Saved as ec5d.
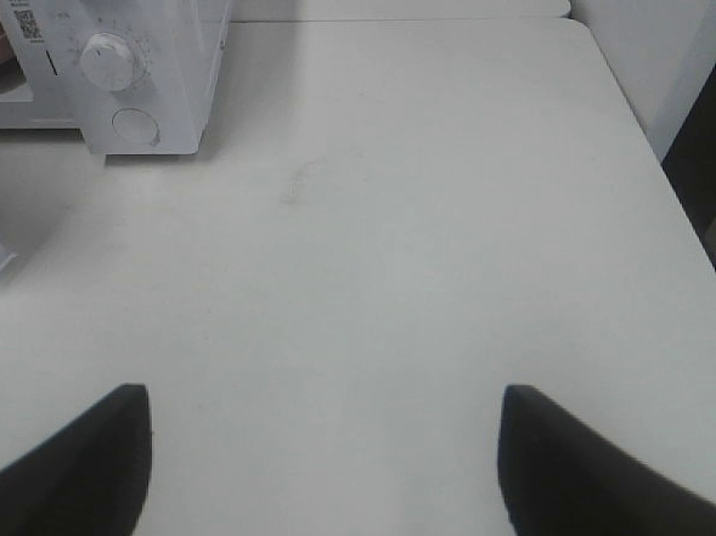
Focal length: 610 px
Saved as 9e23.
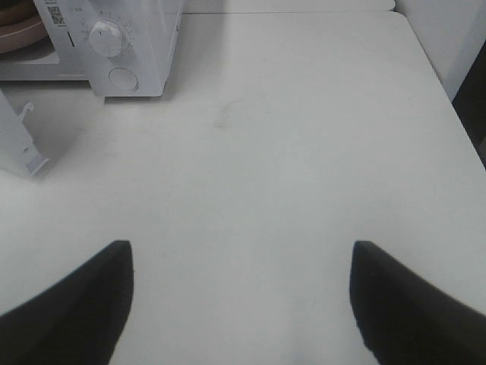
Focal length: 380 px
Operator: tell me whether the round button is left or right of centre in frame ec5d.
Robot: Left
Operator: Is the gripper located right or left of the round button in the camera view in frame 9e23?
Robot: Right
